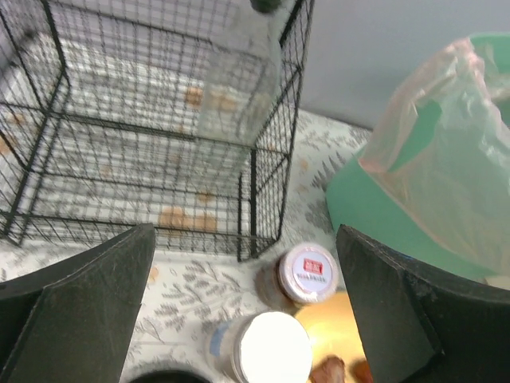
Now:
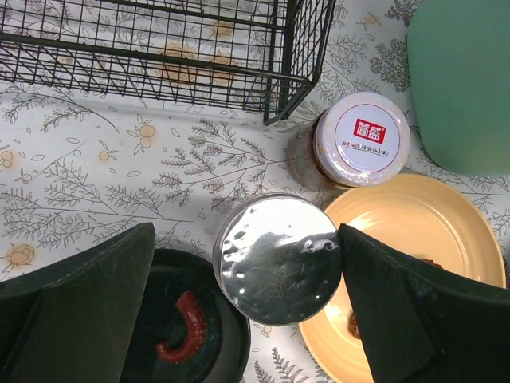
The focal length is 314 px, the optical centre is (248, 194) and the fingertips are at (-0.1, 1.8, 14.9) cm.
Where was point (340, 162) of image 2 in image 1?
[297, 288]
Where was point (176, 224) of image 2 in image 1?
[174, 347]
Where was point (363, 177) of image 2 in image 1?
[313, 297]
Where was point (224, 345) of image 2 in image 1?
out of view
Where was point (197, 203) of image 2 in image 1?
[190, 327]
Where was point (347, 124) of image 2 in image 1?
[298, 263]
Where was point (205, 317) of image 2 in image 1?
out of view
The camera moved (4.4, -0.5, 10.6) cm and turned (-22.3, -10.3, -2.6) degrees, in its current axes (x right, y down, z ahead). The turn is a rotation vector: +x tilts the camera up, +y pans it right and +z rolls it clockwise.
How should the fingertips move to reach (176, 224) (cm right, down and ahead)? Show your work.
In image 1: (174, 347)
Lens distortion: small
Corrected for the turn = (174, 347) rotated by (22.3, 10.3, 2.6) degrees = (233, 210)
Shift in x = 233 - 176 = 57 px
Pixels from centre = 233 - 248 = -15 px
Depth = (focal length * move right - pixels from centre * move ahead) / shift = (314 * 4.4 - (-15) * 10.6) / 57 = (1381.6 - (-159)) / 57 = 1540.6 / 57 = 27.0 cm
Right of the camera = (x - centre x) * depth / focal length = (176 - 248) * 27.0 / 314 = -6.2 cm
Down from the camera = (y - centre y) * depth / focal length = (224 - 194) * 27.0 / 314 = 2.6 cm
From the fingertips = (right, down, depth) - fingertips = (-6.2, 2.6, 27.0) - (-0.1, 1.8, 14.9) = (-6.1, 0.8, 12.1) cm
Between the fingers? no
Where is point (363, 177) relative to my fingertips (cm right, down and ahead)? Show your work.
In image 1: (313, 297)
Lens distortion: small
Corrected for the turn = (313, 297) rotated by (22.3, 10.3, 2.6) degrees = (368, 177)
Shift in x = 368 - 363 = 5 px, too small to triangulate
Depth ~ 19.7 cm
Right of the camera = (x - centre x) * depth / focal length = (363 - 248) * 19.7 / 314 = 7.2 cm
Down from the camera = (y - centre y) * depth / focal length = (177 - 194) * 19.7 / 314 = -1.1 cm
From the fingertips = (right, down, depth) - fingertips = (7.2, -1.1, 19.7) - (-0.1, 1.8, 14.9) = (7.3, -2.9, 4.8) cm
Between the fingers? no
